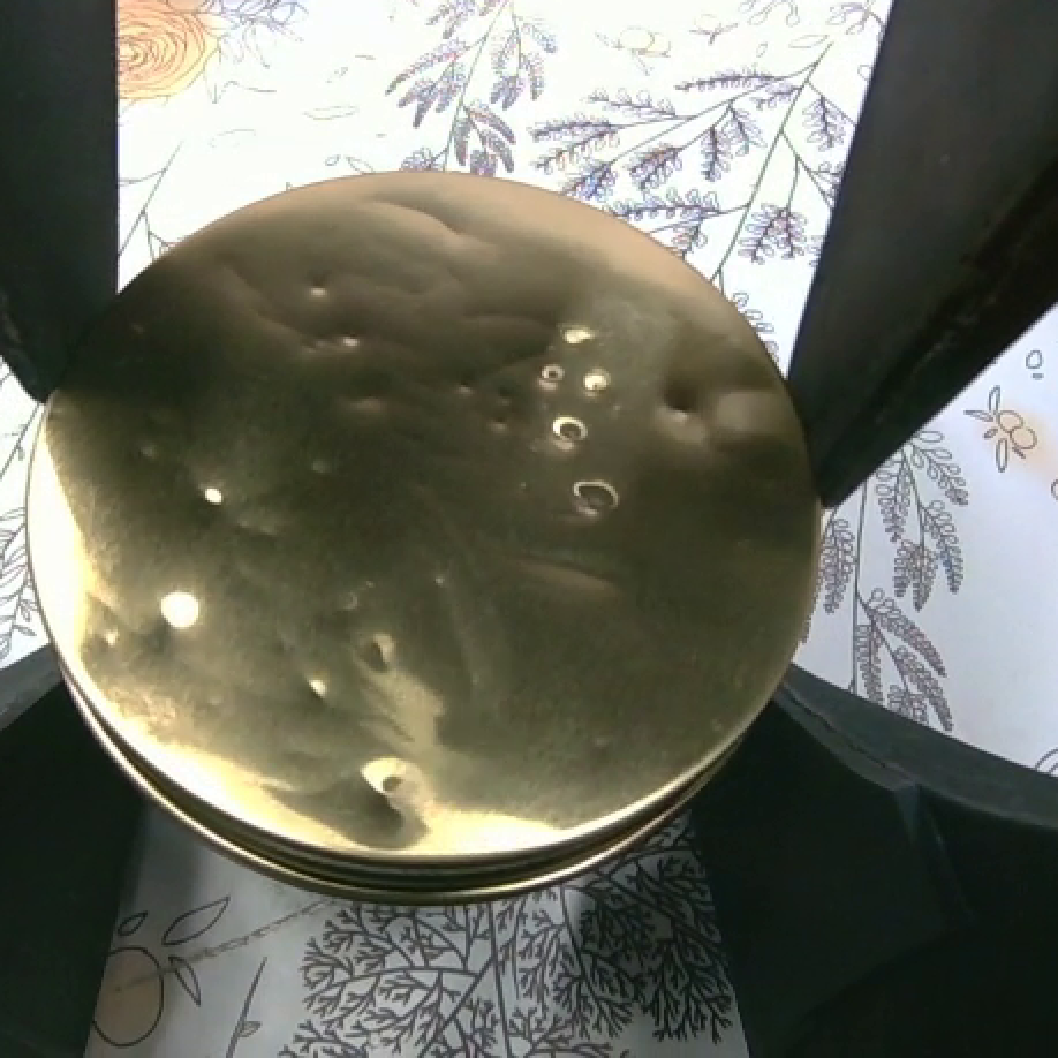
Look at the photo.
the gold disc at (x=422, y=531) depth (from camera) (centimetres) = 9
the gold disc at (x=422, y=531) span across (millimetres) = 74
